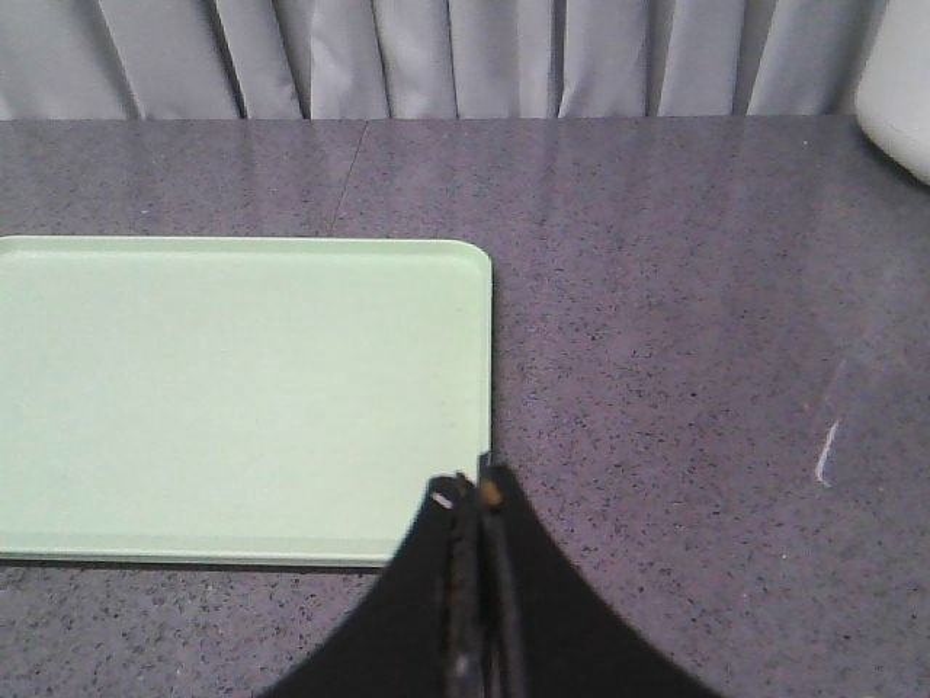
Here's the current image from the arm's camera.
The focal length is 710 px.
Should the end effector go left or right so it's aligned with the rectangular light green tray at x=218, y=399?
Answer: To reach the rectangular light green tray at x=218, y=399, the hand has to go left.
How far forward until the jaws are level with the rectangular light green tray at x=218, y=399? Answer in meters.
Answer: For the fingertips to be even with the rectangular light green tray at x=218, y=399, the arm must advance 0.260 meters.
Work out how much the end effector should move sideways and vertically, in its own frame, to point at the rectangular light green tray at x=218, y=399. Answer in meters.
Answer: The alignment correction needed for the rectangular light green tray at x=218, y=399 in the tool frame is 0.139 meters left and 0.103 meters down.
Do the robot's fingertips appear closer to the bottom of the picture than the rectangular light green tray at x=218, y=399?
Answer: Yes.
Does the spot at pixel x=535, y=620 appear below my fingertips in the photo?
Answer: Yes.
